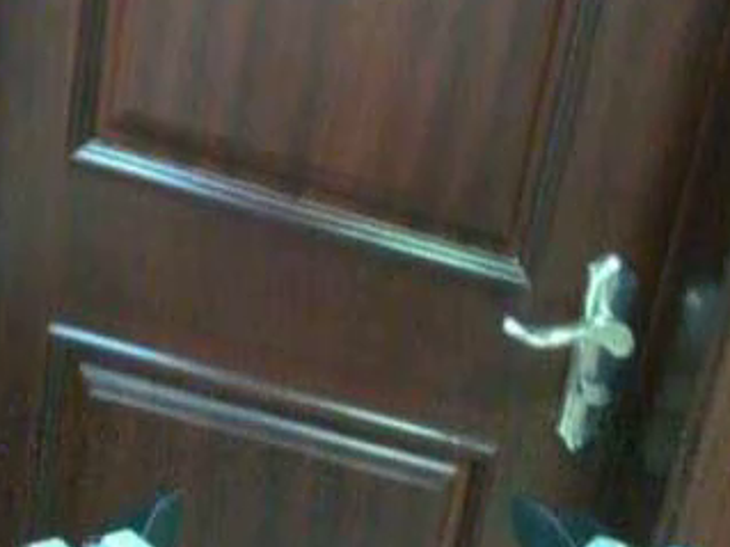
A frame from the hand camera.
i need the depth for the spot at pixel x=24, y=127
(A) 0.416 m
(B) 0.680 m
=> (B)
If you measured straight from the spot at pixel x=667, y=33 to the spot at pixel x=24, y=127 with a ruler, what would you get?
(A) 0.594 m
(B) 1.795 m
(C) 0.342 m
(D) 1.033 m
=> (A)
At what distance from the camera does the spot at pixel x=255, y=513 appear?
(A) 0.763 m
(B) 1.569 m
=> (A)
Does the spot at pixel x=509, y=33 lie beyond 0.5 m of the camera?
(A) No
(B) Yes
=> (B)
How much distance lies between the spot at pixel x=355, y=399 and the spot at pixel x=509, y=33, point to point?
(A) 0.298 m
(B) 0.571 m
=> (A)
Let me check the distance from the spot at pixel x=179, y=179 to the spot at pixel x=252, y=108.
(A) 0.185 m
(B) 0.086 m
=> (B)
